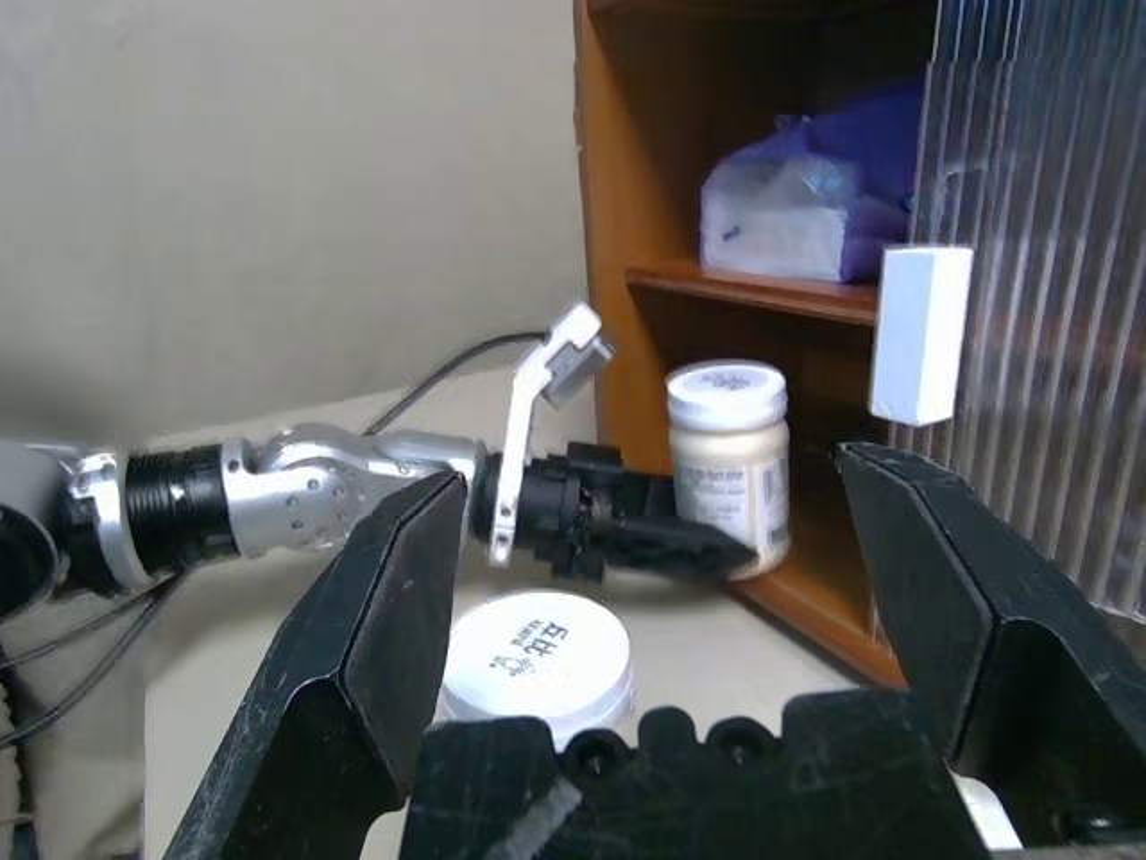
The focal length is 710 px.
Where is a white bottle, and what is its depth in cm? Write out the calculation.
Location: (726, 404)
Opposite edges: (673, 472), (786, 466)
Apparent size = √((786 − 673)² + (472 − 466)²) = 113 px
True size ≈ 5.0 cm
Depth = focal length × true size ÷ apparent size = 710 × 5.0 ÷ 113 = 31.4 cm
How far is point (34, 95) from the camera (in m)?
0.687
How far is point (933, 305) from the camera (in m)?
0.211
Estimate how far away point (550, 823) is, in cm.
5.8
